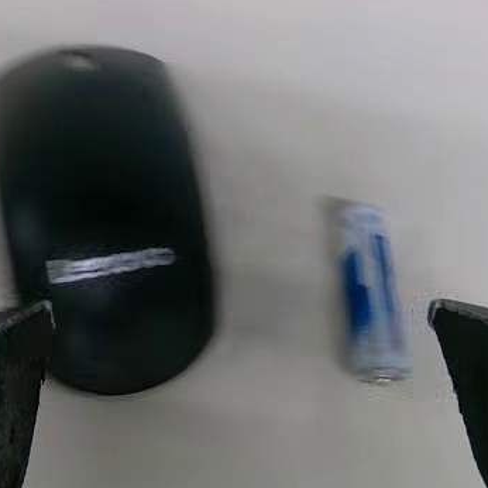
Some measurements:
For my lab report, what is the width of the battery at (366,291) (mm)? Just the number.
16
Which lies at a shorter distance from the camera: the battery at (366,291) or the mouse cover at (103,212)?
mouse cover
